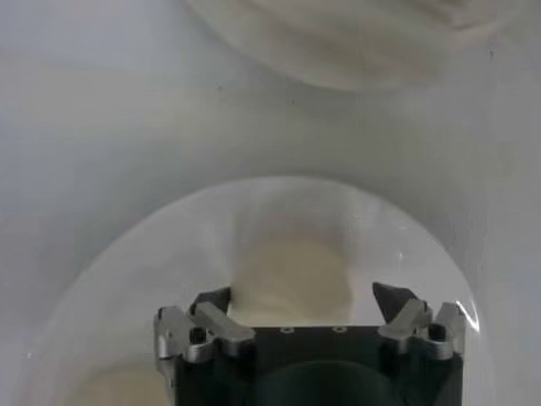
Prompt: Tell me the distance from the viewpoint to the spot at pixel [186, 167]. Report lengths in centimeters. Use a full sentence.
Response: The spot at pixel [186, 167] has a depth from the camera of 23.6 centimeters.

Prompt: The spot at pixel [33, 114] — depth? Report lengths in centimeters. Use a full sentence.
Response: The spot at pixel [33, 114] lies at roughly 22.0 centimeters from the camera.

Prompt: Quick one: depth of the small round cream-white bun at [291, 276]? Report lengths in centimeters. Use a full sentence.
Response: The estimated depth of the small round cream-white bun at [291, 276] from the camera is 24.3 centimeters.

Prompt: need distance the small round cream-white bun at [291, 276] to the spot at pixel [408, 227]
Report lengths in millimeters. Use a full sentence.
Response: Measured in 3D, the distance from the small round cream-white bun at [291, 276] to the spot at pixel [408, 227] is 94 millimeters.

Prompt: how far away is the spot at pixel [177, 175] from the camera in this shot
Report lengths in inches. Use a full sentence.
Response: The z-distance from the camera to the spot at pixel [177, 175] is 9.2 inches.

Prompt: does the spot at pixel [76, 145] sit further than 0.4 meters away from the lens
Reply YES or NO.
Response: NO

